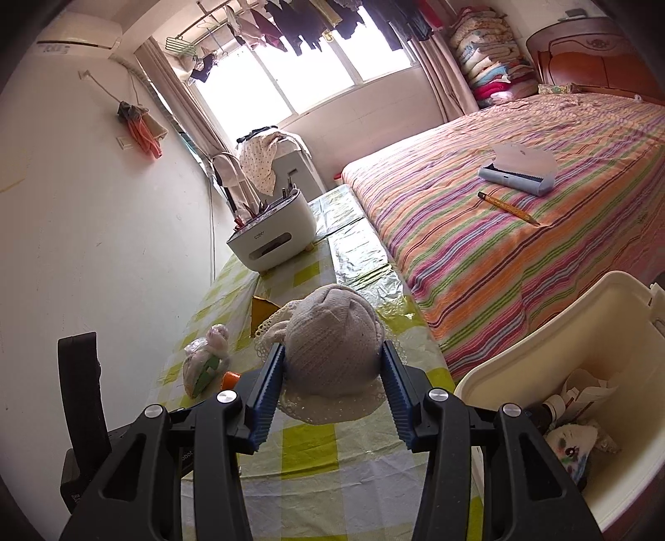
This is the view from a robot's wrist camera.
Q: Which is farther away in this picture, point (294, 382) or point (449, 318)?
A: point (449, 318)
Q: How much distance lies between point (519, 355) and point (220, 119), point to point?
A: about 304.3 cm
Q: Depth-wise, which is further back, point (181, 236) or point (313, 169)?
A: point (313, 169)
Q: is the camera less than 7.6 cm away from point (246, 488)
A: no
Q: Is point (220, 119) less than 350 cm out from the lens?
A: yes
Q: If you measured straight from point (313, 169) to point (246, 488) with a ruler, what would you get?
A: about 229.9 cm
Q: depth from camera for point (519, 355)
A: about 15.1 cm
